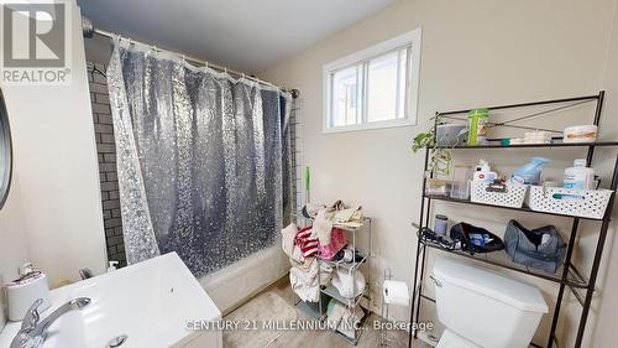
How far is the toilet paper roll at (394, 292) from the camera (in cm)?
119.3
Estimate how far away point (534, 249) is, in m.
0.908
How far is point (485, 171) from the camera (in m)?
0.967
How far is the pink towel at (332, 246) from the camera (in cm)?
146.3
